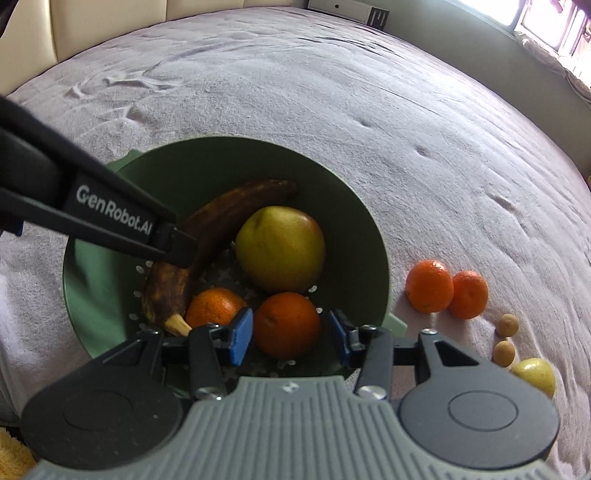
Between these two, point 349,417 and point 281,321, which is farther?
point 281,321

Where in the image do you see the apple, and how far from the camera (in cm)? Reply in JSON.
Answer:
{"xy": [280, 247], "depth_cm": 18.1}

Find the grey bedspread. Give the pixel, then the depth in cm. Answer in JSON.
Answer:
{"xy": [295, 92], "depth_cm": 41.7}

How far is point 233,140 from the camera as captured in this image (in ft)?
0.67

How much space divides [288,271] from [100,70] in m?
0.66

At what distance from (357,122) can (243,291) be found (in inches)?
12.91

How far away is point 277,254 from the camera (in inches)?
7.12

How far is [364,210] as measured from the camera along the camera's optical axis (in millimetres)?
186

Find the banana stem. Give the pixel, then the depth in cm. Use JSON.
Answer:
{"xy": [177, 325], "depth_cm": 15.4}

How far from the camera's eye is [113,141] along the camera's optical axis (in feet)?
0.94

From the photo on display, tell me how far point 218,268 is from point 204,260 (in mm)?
24

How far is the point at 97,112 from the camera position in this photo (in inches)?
12.79

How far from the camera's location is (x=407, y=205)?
303 mm

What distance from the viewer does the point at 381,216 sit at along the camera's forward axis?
28.6cm

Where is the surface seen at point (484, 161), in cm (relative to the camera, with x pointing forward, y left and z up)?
(42.4, -37.5, 17.1)

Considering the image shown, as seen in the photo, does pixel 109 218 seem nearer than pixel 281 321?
Yes

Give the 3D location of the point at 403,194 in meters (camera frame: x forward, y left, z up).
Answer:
(0.312, -0.135, 0.066)

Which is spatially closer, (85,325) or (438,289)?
(85,325)

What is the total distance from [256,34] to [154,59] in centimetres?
35.7

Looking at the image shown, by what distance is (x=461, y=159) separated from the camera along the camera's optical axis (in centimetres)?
40.0
